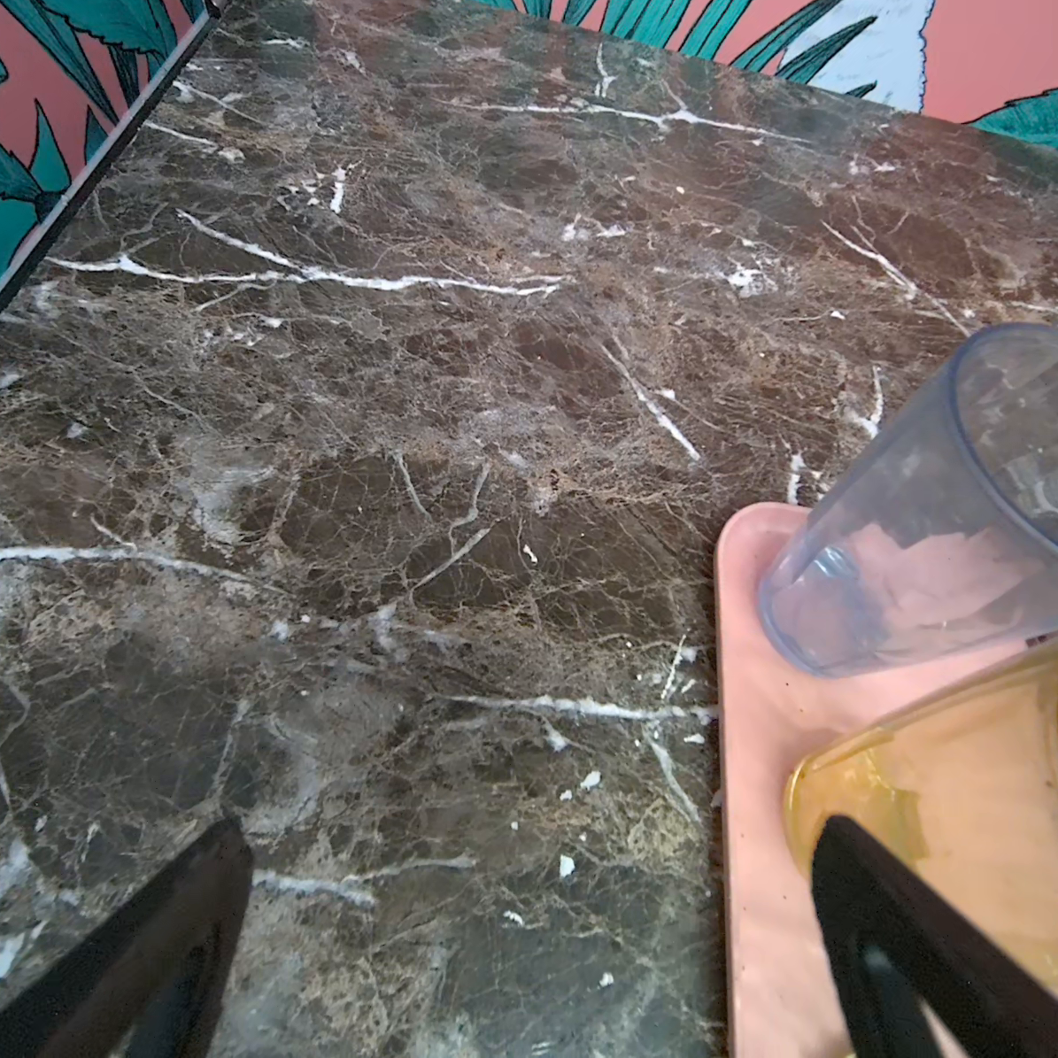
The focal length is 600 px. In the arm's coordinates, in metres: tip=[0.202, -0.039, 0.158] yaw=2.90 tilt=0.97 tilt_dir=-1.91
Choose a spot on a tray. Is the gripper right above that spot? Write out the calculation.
Tray: pixel (750, 730)
Where the gripper would land: (459, 856)
Error right in the image ≈ 0.123 m
Error up in the image ≈ 0.045 m
Image right, in the arm's axes = (cos(yaw), sin(yaw)) = (cos(2.90), sin(2.90)) = (-0.971, 0.239)
Image up, in the arm's axes = (-sin(yaw), cos(yaw)) = (-0.239, -0.971)
Move = error right * image right + error up * image up = 0.123 * (-0.971, 0.239) + 0.045 * (-0.239, -0.971) = (-0.130, -0.014) m
Goal = tip + move = (0.202, -0.039) + (-0.130, -0.014) = (0.072, -0.053) m
Distance to move = sqrt((-0.130)^2 + (-0.014)^2) = 0.131 m
Lined up (within 0.02 m)? 0.131 >= 0.02, so no
